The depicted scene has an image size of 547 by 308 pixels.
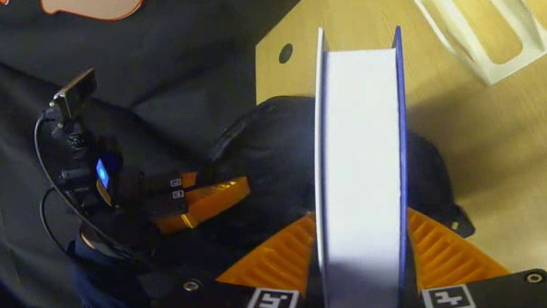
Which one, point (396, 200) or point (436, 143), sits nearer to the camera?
point (396, 200)

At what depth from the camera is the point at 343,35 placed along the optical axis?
52.6 centimetres

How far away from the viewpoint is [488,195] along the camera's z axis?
28.4 centimetres

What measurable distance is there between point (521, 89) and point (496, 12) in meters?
0.129

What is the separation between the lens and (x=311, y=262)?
0.111 meters

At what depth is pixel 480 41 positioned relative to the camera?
28.6 cm

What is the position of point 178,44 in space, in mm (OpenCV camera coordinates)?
(-295, -335, 789)

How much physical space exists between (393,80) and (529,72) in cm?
27.6

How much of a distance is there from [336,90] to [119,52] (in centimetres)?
87.4

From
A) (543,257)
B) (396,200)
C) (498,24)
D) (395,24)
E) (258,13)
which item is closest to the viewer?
(396,200)

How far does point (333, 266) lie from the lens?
113 millimetres

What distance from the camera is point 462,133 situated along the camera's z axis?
317mm

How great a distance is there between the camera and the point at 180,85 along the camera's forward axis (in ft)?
3.313

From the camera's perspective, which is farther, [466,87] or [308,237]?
[466,87]

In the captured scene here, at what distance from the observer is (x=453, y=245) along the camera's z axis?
9.7 cm

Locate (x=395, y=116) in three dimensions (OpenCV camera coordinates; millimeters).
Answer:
(48, -16, 109)

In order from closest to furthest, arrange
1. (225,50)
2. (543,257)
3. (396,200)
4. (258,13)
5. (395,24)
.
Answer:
(396,200)
(543,257)
(395,24)
(258,13)
(225,50)

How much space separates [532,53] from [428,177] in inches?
8.51

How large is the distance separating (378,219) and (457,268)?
0.125 ft

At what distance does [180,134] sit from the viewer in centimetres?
107.8

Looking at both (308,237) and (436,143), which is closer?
(308,237)

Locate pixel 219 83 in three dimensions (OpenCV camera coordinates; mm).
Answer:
(-199, -272, 1030)

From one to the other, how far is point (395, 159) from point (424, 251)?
0.044 meters
